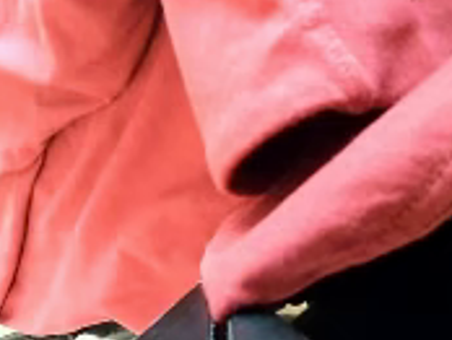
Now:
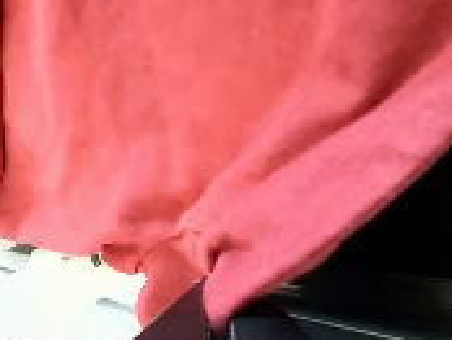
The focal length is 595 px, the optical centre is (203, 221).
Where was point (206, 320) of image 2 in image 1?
on the gripper
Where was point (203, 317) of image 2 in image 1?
on the gripper
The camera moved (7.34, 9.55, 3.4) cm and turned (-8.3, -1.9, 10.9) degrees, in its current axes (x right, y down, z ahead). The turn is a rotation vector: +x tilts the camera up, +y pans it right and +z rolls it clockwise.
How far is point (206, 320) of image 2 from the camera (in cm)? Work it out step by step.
Match in image 1: it moves with the camera, so can't triangulate
Depth by eye ≈ 13.8 cm
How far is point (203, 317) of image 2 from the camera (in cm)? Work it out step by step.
Match in image 1: it moves with the camera, so can't triangulate
Depth by eye ≈ 13.8 cm
